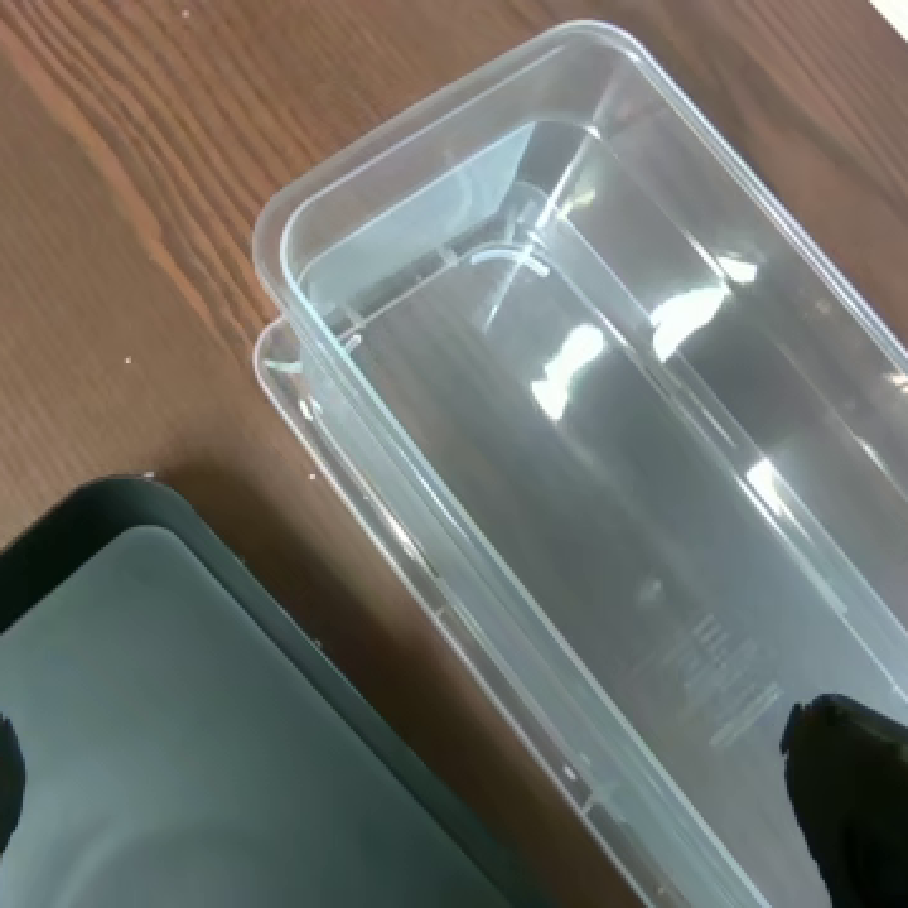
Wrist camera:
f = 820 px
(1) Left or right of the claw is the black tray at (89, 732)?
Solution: Left
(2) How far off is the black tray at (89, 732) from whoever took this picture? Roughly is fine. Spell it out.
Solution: Two hundred seventy millimetres
